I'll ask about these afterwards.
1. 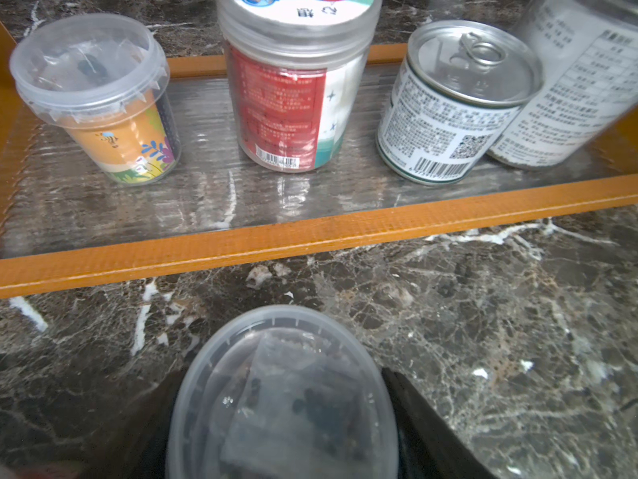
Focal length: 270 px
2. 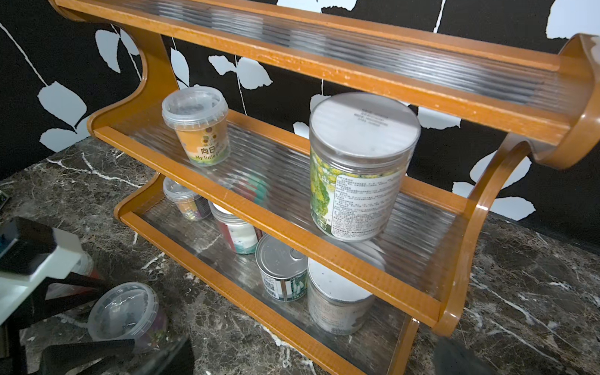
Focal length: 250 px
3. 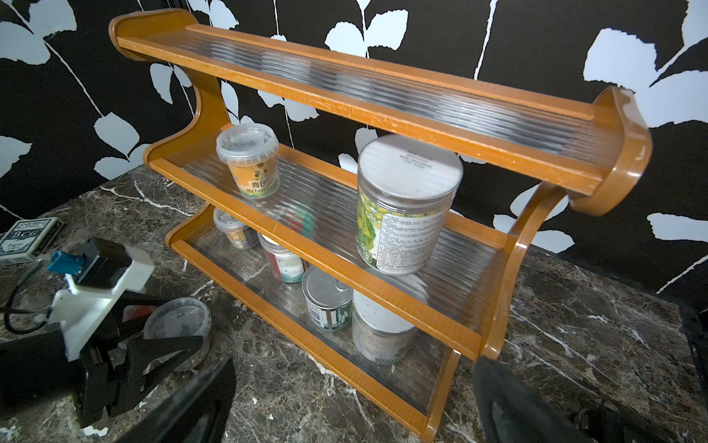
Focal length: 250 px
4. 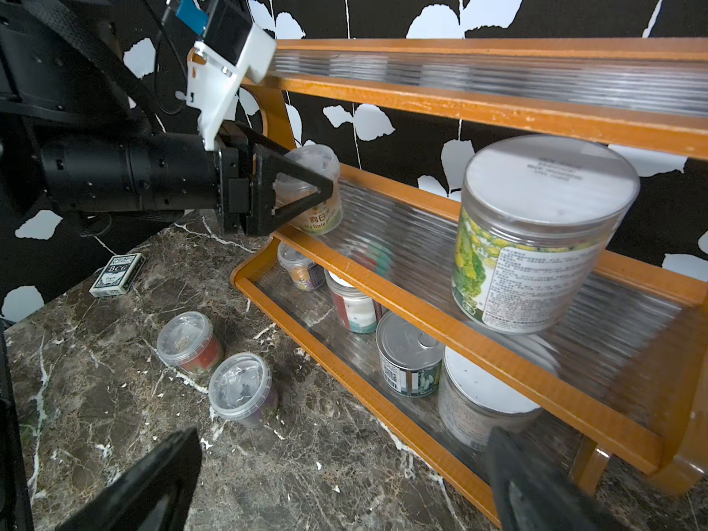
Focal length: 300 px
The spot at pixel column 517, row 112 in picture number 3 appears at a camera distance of 183 mm.
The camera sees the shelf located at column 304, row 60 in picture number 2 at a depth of 171 mm.
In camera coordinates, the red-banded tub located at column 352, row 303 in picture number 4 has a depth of 362 mm.
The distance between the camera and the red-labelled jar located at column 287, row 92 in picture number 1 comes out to 137 mm.
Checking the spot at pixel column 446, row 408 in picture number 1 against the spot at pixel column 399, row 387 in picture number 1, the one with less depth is the spot at pixel column 399, row 387 in picture number 1.
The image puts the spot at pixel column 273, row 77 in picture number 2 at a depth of 603 mm.
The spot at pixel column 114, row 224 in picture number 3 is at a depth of 502 mm.
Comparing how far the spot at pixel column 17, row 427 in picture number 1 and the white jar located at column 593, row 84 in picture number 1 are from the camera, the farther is the white jar located at column 593, row 84 in picture number 1.
